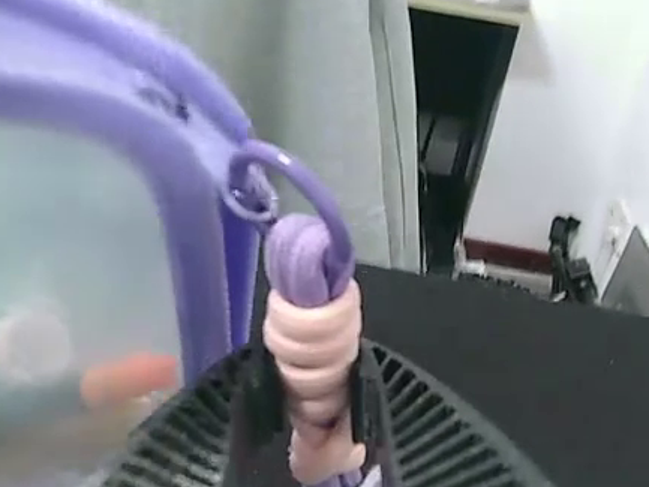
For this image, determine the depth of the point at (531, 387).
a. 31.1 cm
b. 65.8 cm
a. 31.1 cm
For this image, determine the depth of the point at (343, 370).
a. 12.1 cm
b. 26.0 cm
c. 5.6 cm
a. 12.1 cm
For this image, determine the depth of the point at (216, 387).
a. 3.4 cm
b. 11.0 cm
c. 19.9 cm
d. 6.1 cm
b. 11.0 cm
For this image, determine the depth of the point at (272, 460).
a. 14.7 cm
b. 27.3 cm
b. 27.3 cm
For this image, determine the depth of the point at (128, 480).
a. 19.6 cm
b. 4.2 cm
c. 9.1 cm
c. 9.1 cm
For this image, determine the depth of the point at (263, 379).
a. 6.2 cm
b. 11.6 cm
b. 11.6 cm
